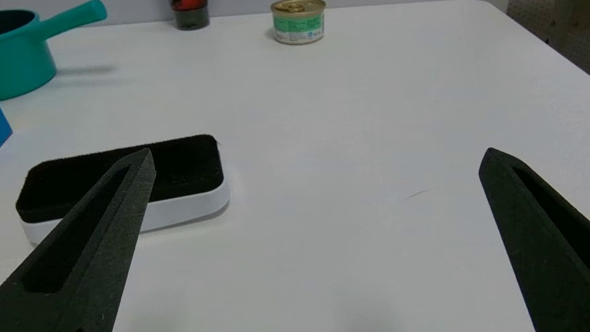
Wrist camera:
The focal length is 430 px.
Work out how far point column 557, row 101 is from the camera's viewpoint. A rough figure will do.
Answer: Approximately 41 cm.
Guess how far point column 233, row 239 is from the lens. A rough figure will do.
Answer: Roughly 28 cm from the viewpoint.
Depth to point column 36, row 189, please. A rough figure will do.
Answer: It's about 26 cm away.
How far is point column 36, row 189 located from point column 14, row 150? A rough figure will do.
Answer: About 14 cm.
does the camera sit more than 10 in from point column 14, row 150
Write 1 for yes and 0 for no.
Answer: 1
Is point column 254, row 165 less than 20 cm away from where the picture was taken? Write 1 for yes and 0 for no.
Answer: 0
